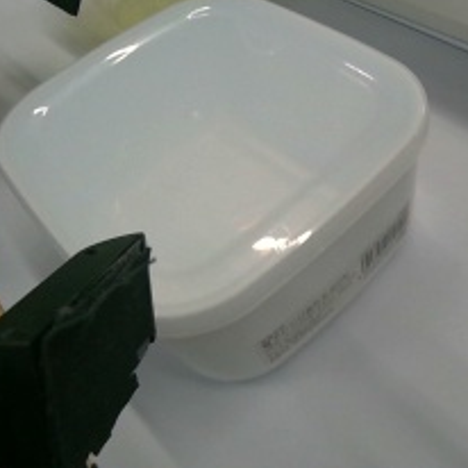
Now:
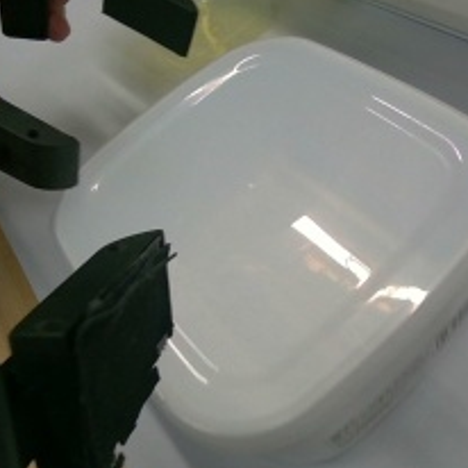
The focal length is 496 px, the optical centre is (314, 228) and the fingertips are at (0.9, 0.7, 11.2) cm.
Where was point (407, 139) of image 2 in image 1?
[336, 75]
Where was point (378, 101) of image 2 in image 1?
[311, 47]
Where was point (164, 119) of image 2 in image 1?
[100, 66]
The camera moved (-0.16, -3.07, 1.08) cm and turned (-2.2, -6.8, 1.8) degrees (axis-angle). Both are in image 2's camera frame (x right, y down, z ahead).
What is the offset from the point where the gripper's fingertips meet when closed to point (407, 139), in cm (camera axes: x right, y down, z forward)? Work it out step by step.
Match in image 1: (336, 75)
Lens distortion: small
Corrected for the turn = (336, 75) rotated by (2.2, 6.8, -1.8) degrees = (391, 50)
Parallax in y = 50 - 139 = -89 px
Pixels from centre = 50 - 228 = -178 px
Depth = (focal length × move down - pixels from centre × move ahead) / parallax = (496 × (-3.07) - (-178) × 1.08) / (-89) = (-1522.72 - (-192.24)) / (-89) = -1330.48 / (-89) = 14.9 cm
Right of the camera = (x - centre x) × depth / focal length = (407 - 314) × 14.9 / 496 = 2.8 cm
Down from the camera = (y - centre y) × depth / focal length = (139 - 228) × 14.9 / 496 = -2.7 cm
Offset = (right, down, depth) - fingertips = (2.8, -2.7, 14.9) - (0.9, 0.7, 11.2) = (1.9, -3.4, 3.7) cm
Between the fingers? no
